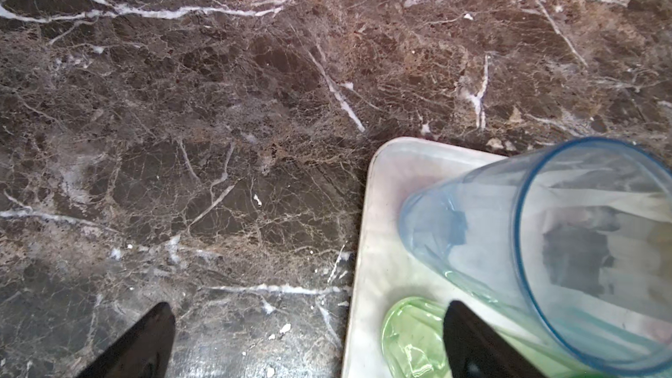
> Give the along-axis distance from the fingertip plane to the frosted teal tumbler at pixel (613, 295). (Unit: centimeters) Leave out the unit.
3.0
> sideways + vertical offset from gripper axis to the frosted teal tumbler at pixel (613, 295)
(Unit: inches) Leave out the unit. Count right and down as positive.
(5.6, 1.1)
